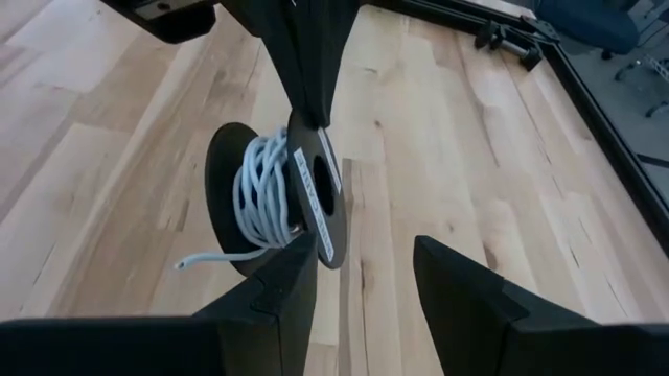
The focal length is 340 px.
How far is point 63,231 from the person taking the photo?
0.719 feet

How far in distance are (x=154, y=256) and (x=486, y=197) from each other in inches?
11.68

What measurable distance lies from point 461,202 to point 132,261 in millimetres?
277

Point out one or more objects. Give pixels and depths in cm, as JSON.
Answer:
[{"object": "black reel", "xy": [313, 198], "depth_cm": 12.4}]

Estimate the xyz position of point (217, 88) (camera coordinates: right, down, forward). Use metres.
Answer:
(-0.116, -0.100, 0.331)

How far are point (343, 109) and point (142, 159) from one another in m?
0.196

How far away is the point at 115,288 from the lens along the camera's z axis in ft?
0.680

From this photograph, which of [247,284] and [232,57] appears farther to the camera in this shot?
[232,57]

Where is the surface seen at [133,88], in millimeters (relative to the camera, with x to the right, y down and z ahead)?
(-183, -92, 304)

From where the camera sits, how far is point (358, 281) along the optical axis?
25.1cm

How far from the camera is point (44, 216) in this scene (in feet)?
0.725

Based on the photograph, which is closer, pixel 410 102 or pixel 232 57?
pixel 232 57

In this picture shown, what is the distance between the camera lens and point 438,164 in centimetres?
34.7

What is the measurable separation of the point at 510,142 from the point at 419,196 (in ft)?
0.556

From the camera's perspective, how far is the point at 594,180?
1.320ft

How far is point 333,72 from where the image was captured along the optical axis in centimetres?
14.9

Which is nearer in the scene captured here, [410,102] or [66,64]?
[66,64]

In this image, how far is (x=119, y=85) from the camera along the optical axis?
0.302m
